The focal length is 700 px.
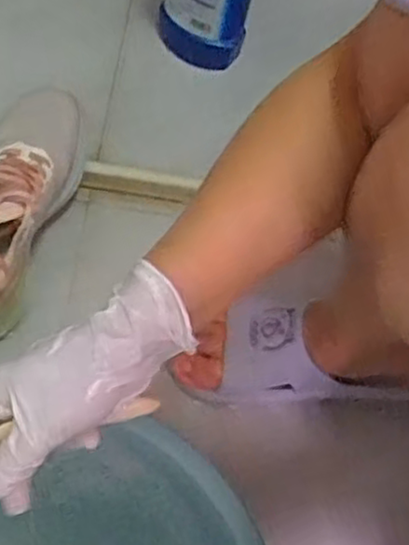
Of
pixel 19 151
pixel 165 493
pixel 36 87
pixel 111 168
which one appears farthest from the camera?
pixel 36 87

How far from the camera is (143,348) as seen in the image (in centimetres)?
39.0

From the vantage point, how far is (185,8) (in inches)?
29.27

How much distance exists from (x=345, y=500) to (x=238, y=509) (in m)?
0.160

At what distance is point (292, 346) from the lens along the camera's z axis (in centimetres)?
59.9

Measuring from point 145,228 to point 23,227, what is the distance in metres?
0.166

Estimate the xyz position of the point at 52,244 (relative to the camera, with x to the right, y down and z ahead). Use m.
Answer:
(-0.156, -0.029, 0.705)

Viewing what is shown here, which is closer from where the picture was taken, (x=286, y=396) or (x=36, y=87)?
(x=286, y=396)

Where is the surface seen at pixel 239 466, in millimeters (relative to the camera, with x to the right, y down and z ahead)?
(31, 173, 631)

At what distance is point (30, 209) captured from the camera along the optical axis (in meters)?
0.587

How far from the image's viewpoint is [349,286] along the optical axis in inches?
23.49

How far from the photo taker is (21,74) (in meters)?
0.907

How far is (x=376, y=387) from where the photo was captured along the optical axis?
2.046 feet

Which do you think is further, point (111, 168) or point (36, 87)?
point (36, 87)

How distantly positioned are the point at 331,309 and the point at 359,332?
2.9cm

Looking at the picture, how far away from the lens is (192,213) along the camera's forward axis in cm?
41.6

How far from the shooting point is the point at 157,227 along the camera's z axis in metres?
0.722

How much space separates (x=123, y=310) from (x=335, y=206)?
0.135 m

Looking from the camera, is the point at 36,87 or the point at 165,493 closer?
the point at 165,493

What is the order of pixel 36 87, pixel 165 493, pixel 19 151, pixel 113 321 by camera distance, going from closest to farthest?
pixel 113 321, pixel 165 493, pixel 19 151, pixel 36 87

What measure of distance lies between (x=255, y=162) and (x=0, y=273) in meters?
0.275

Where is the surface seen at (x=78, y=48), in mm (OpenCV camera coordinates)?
(-170, -301, 932)

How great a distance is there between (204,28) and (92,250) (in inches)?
10.25
